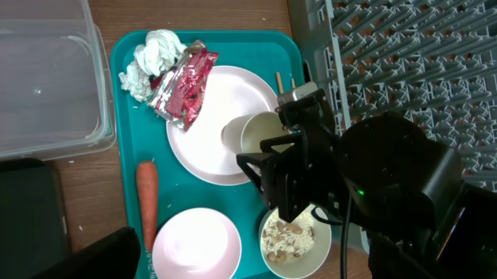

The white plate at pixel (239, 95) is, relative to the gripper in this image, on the left.
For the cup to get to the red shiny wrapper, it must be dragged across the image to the left.
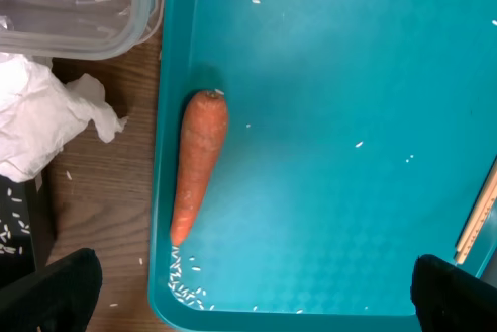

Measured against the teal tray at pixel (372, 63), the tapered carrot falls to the left in the image.
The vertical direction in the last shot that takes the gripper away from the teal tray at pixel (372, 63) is down.
